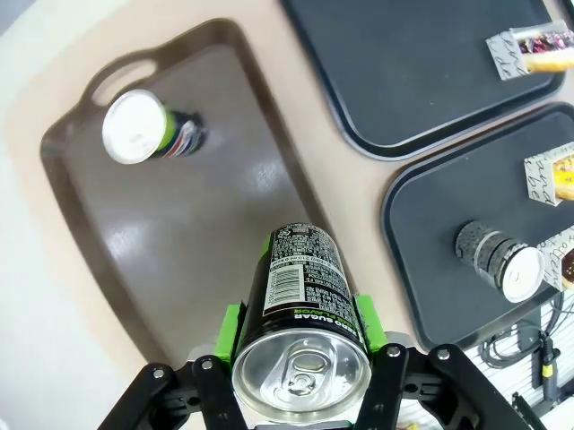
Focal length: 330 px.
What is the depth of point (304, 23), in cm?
29.7
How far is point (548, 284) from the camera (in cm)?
35.9
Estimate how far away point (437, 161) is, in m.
0.324
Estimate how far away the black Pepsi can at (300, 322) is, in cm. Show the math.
True span ≈ 4.5 cm
Endpoints: (243, 322), (359, 322)
Apparent span = 359 - 243 = 116 px
Distance from the camera = focal length · true span / apparent span = 330 · 4.5 / 116 = 12.8 cm
